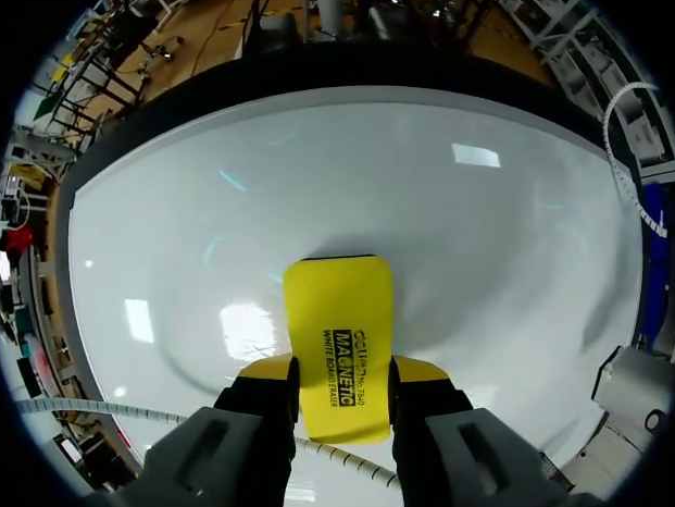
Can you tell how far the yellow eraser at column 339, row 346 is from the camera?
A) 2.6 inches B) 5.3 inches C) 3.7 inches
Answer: C)
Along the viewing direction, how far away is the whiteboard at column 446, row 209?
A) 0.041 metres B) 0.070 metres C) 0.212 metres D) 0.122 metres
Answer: D)
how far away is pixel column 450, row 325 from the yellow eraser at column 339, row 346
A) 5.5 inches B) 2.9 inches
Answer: B)
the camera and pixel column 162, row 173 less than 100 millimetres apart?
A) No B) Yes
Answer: A)
